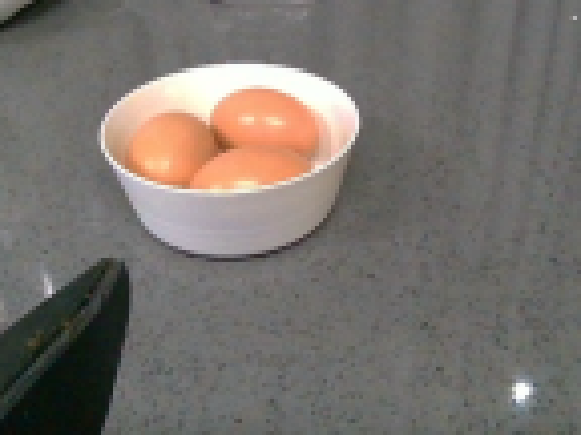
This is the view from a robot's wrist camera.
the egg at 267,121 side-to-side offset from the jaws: Left: 0.040 m
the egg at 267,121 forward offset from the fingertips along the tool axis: 0.210 m
